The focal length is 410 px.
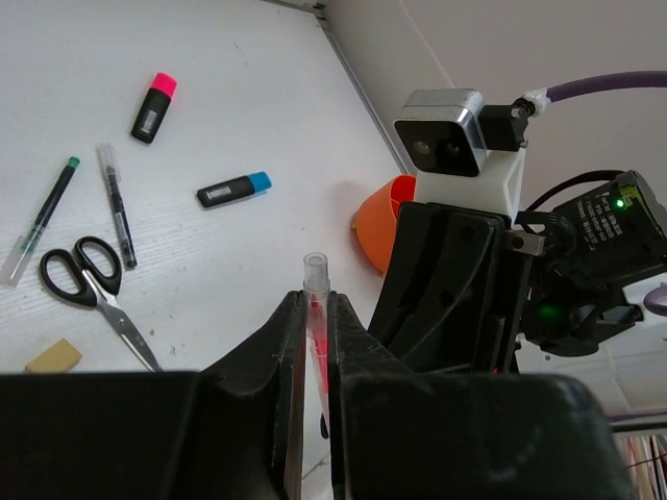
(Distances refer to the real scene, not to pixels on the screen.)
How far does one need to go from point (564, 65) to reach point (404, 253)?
0.635m

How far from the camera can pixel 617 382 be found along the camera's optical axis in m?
0.686

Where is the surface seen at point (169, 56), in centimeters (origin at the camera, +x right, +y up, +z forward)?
(-22.4, 26.8, 54.3)

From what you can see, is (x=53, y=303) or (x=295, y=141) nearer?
(x=53, y=303)

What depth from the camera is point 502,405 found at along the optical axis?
3.3cm

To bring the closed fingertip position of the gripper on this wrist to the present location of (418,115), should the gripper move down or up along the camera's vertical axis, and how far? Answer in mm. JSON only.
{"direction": "up", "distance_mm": 86}

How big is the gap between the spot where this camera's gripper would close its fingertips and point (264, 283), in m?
0.358

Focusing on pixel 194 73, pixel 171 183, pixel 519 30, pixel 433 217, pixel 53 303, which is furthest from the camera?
pixel 519 30

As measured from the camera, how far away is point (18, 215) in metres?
0.358

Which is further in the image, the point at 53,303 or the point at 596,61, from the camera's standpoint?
the point at 596,61

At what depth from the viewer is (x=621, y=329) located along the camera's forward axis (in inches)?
11.88

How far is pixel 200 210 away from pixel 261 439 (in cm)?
45.9

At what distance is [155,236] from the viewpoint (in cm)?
43.2

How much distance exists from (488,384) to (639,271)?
0.854 ft

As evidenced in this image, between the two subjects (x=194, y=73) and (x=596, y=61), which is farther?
(x=596, y=61)

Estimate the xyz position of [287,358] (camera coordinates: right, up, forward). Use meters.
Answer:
(-0.010, -0.022, 0.086)

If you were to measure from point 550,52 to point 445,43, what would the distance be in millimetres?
190

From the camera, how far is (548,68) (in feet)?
2.203

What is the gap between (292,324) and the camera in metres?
0.108

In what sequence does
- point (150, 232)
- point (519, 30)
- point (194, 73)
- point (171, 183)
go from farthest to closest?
point (519, 30) > point (194, 73) > point (171, 183) > point (150, 232)

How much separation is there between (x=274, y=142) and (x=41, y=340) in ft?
1.296

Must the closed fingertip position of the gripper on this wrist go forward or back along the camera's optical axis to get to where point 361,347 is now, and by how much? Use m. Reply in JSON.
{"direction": "back", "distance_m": 0.057}

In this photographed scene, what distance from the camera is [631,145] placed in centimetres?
63.2

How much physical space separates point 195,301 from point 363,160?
430mm

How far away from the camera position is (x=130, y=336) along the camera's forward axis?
1.232 feet

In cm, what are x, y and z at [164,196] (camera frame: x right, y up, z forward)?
(-19.4, 6.7, 45.7)

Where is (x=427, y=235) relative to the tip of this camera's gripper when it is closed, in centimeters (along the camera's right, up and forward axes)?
(5.3, 2.7, 6.1)
